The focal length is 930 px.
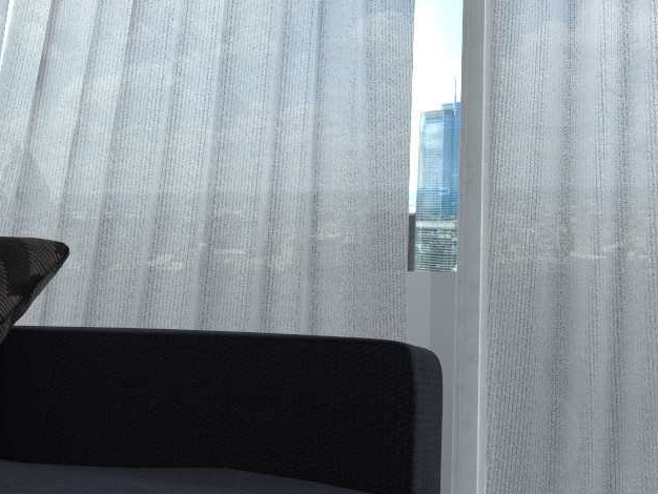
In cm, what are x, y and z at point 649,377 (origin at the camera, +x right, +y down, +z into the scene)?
(60, 24, 175)

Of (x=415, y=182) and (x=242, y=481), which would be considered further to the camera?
(x=415, y=182)

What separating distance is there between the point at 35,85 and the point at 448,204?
1130 millimetres

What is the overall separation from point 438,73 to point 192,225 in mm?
673

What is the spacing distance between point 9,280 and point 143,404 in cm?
28

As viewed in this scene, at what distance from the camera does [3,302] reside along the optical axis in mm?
1401

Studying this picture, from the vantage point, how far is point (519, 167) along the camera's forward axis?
6.16 ft

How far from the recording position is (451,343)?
200 cm

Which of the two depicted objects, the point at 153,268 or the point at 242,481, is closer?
the point at 242,481

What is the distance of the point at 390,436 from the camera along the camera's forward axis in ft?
4.08

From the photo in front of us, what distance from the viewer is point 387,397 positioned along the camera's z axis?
4.11 feet

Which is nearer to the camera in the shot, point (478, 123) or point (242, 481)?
point (242, 481)

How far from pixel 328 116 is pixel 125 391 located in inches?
34.4

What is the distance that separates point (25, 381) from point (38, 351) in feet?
0.15

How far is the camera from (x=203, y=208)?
2161 millimetres

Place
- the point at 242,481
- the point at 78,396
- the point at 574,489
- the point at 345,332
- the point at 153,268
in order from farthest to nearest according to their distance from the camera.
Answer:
the point at 153,268 → the point at 345,332 → the point at 574,489 → the point at 78,396 → the point at 242,481

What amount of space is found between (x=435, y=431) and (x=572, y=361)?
0.51 m

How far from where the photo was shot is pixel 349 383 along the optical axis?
4.18ft

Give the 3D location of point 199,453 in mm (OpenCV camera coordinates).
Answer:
(-178, 282, 1327)

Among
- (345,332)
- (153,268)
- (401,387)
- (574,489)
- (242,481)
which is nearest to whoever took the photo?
(242,481)

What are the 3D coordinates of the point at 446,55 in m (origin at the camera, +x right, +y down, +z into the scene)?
(0.27, -0.45, 2.12)

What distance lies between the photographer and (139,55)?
2.24 m

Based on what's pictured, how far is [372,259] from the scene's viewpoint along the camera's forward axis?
1.99 metres
